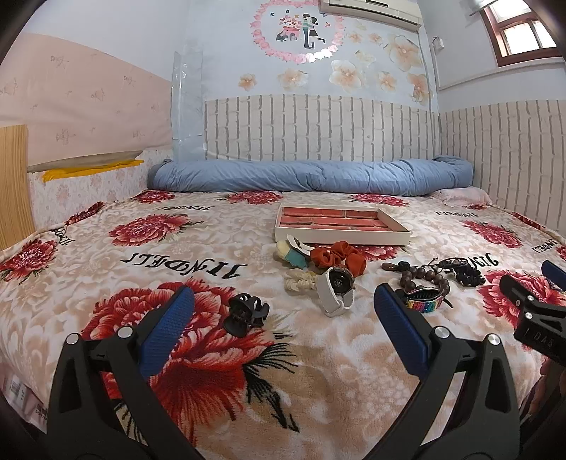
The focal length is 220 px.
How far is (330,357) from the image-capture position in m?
0.19

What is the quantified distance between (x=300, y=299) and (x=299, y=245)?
137 mm

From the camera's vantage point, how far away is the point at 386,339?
20.5cm

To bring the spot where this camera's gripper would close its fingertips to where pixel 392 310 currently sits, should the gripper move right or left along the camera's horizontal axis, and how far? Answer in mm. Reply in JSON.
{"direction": "right", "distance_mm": 51}

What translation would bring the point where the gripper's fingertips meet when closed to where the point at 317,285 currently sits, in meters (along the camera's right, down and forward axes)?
(0.047, 0.045, 0.151)

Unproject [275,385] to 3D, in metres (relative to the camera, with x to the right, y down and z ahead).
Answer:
(-0.007, 0.143, 0.158)

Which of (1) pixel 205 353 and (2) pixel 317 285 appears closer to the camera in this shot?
(1) pixel 205 353

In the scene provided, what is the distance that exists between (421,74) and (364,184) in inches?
48.84

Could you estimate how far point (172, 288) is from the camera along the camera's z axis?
0.30m

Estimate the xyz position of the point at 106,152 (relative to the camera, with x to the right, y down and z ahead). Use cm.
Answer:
(-84.5, -35.0, 74.8)

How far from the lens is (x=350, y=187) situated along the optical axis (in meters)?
1.08

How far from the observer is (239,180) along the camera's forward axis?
1.10 meters

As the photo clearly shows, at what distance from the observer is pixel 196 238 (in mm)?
506

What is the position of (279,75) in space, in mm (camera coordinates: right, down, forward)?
(-20, -1066, 1291)

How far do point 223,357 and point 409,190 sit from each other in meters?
1.19

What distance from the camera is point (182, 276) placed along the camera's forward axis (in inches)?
13.46

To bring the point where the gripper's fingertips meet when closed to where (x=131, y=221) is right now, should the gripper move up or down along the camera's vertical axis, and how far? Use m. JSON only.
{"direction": "up", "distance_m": 0.049}

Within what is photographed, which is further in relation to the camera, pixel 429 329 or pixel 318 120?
pixel 318 120

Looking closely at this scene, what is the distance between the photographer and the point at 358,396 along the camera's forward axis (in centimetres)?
13.9

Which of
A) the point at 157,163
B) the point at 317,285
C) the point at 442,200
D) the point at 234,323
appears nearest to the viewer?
the point at 234,323

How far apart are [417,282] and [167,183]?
1.25 m

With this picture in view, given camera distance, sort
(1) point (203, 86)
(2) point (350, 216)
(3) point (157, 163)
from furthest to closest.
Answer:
(1) point (203, 86) > (3) point (157, 163) > (2) point (350, 216)

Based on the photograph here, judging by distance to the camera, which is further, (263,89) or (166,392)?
(263,89)

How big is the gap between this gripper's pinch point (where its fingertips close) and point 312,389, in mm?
116

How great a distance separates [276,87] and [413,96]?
42.16 inches

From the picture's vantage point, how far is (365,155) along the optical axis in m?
1.45

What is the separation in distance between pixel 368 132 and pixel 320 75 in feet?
1.77
